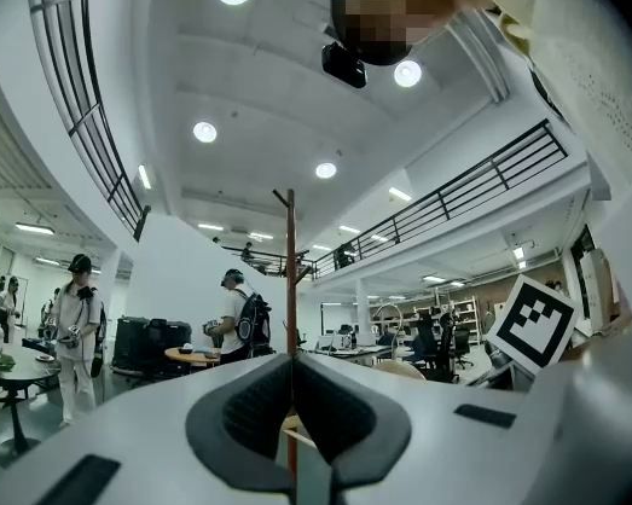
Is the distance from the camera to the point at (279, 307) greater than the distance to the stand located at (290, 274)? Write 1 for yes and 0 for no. 1
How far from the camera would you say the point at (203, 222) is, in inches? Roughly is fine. around 321 in
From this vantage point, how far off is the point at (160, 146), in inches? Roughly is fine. around 157 in
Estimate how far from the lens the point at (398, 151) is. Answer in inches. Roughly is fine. around 208 in
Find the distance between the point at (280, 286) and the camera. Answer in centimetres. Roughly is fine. around 570 cm
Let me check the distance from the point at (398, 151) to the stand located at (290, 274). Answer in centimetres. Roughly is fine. around 627 cm
